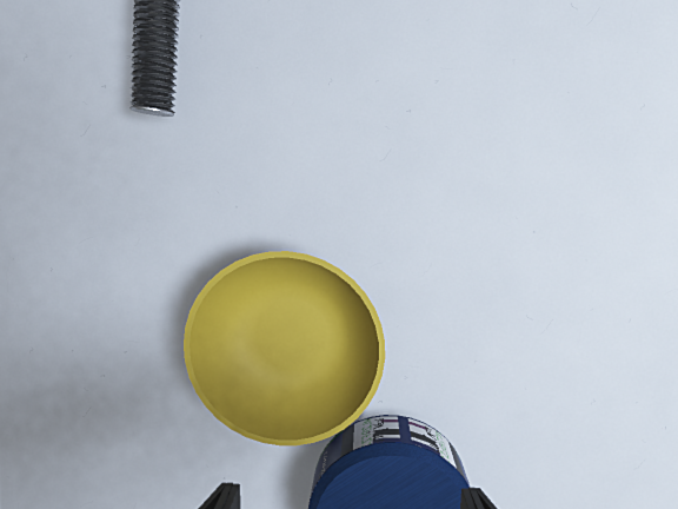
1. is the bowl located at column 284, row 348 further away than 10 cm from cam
Yes.
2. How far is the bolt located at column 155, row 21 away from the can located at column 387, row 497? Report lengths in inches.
Best guess: 9.7 in.
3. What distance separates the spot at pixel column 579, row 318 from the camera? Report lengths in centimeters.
I'd estimate 23.0 cm.
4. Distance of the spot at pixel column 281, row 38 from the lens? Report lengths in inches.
I'd estimate 8.6 in.
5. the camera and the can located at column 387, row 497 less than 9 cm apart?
No.
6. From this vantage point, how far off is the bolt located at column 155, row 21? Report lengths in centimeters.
20.0 cm.
